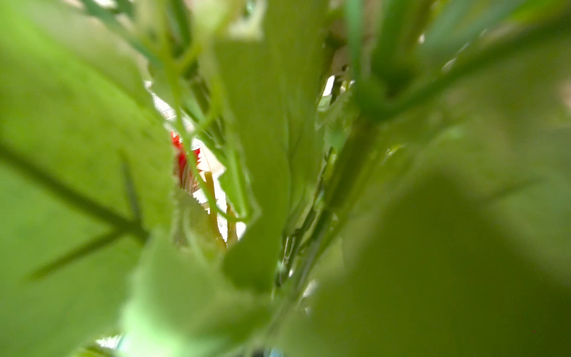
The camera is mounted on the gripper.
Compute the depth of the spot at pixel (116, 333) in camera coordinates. ~2.2 inches
